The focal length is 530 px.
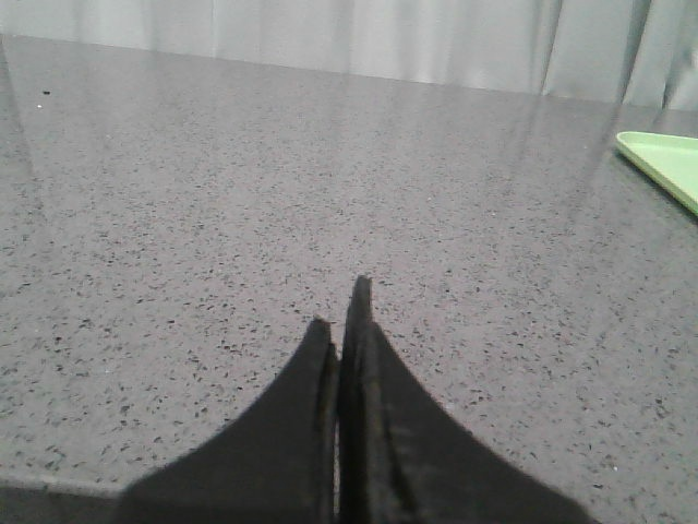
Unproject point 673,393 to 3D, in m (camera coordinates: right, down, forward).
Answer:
(0.133, 0.064, 0.222)

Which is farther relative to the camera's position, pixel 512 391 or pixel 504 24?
pixel 504 24

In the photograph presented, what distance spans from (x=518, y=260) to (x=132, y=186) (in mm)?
245

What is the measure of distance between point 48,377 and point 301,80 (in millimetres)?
536

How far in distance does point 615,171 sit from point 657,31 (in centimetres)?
33.9

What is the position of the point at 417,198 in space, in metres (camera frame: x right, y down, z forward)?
(0.047, -0.028, 0.377)

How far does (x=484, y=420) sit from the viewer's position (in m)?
0.198

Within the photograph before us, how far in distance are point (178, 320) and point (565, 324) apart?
179mm

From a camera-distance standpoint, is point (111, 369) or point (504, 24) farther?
point (504, 24)

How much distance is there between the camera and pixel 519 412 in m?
0.204

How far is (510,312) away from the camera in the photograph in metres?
0.261

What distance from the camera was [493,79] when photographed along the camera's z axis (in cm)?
72.8

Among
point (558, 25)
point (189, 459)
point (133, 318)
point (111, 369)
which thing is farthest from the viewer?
point (558, 25)

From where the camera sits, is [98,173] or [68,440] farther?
[98,173]

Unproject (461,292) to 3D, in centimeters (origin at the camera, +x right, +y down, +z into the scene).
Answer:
(5.7, 2.8, 27.4)

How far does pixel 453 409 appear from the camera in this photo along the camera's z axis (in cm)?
20.1

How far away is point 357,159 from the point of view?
0.432 metres

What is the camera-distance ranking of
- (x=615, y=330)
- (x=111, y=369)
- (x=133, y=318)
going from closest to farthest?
1. (x=111, y=369)
2. (x=133, y=318)
3. (x=615, y=330)

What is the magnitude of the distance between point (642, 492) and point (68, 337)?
0.712 feet

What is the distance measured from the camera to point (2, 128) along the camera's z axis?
41.6cm

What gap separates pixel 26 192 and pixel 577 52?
2.147ft

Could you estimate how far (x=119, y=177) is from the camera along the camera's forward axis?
35.7 cm

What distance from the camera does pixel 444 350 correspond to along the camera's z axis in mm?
231
